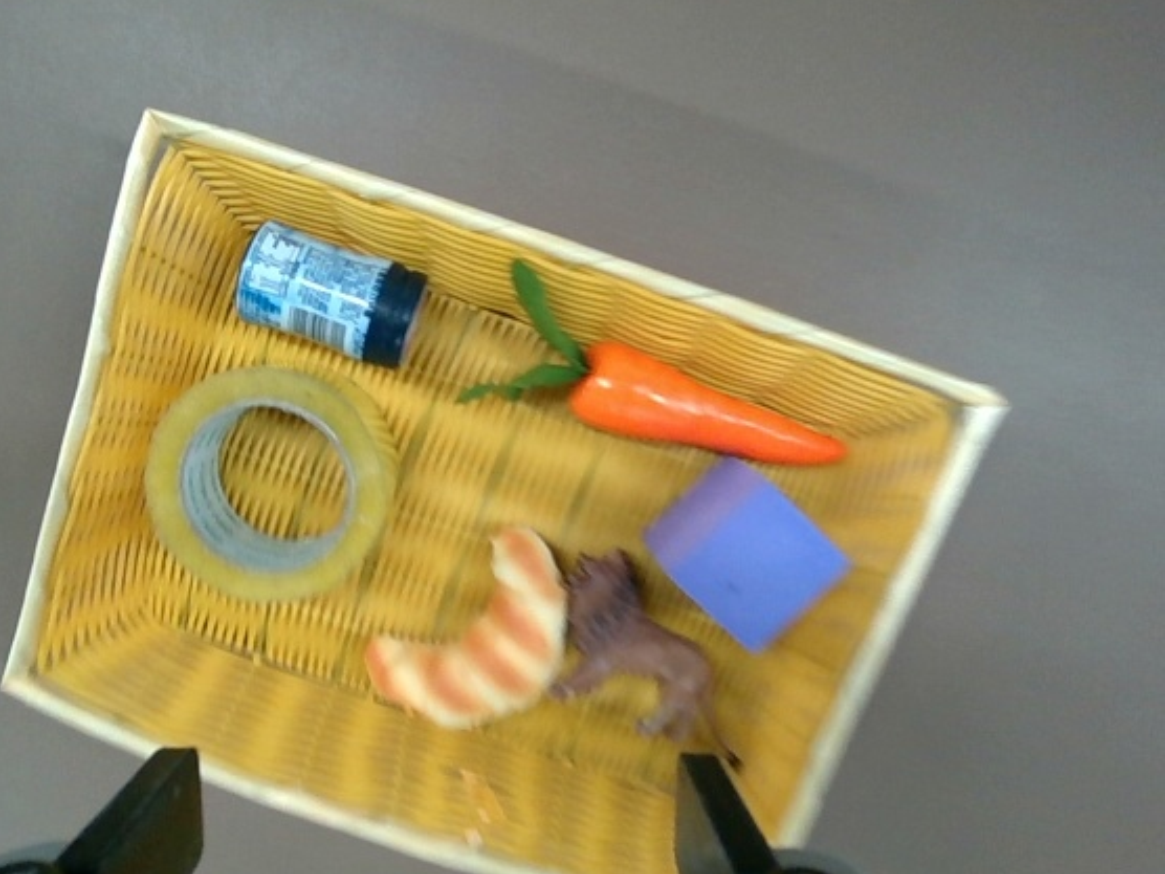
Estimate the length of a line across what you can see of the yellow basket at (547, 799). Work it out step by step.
True span ~ 29.3 cm
Opposite edges: (378, 839), (579, 246)
Apparent span = sqrt((579 - 378)**2 + (839 - 246)**2) = 626 px
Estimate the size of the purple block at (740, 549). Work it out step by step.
True span ~ 7.6 cm
Opposite edges: (687, 496), (803, 611)
Apparent span = sqrt((803 - 687)**2 + (611 - 496)**2) = 163 px
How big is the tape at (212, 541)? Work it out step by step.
True span ~ 11.1 cm
Opposite edges: (150, 458), (388, 510)
Apparent span = sqrt((388 - 150)**2 + (510 - 458)**2) = 244 px
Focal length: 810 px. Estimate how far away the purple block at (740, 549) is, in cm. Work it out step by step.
Depth = focal length * true span / apparent span = 810 * 7.6 / 163 = 37.8 cm
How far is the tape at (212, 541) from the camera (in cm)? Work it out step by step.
Depth = focal length * true span / apparent span = 810 * 11.1 / 244 = 36.8 cm
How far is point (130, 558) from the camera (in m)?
0.424
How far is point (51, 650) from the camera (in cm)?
39.5
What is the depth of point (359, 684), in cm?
44.7
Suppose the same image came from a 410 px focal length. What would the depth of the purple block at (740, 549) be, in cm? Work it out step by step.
Depth = focal length * true span / apparent span = 410 * 7.6 / 163 = 19.1 cm
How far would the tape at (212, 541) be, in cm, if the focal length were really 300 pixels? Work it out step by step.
Depth = focal length * true span / apparent span = 300 * 11.1 / 244 = 13.6 cm
